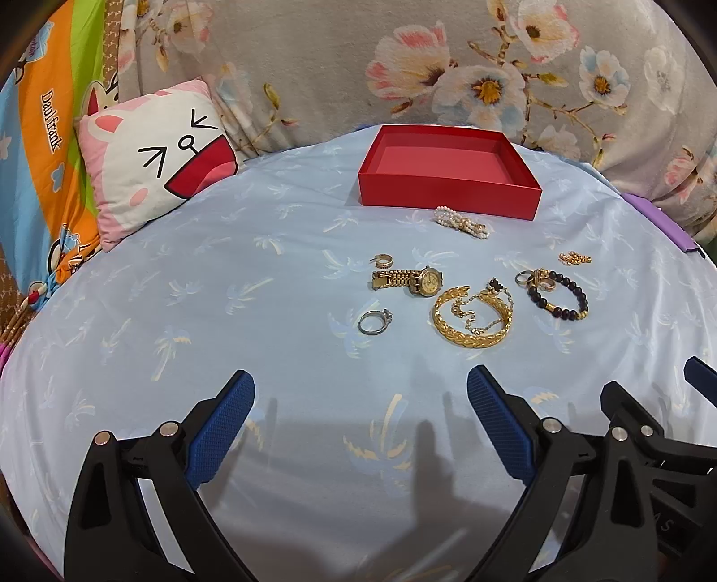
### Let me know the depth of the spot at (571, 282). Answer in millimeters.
205 mm

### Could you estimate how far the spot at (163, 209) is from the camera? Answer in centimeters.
42.3 cm

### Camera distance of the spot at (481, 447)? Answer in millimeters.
119 mm

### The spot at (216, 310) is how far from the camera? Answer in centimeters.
21.5 cm

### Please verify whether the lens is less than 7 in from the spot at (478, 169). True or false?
false

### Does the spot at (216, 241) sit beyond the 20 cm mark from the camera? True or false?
true

